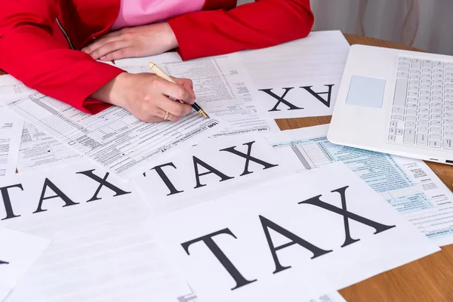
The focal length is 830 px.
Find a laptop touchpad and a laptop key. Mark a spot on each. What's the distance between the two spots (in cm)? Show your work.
Laptop touchpad: pixel (365, 91), depth ~ 129.4 cm
Laptop key: pixel (400, 92), depth ~ 129.2 cm
Offset in the image plane ~ 5.4 cm
Depth offset = 129.4 - 129.2 = 0.2 cm
Straight-line distance = sqrt(offset in the image plane**2 + depth offset**2) = sqrt(5.4**2 + 0.2**2) = 5.4 cm
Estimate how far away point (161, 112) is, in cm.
124.7
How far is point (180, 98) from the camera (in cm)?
122.9
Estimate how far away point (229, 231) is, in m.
1.06
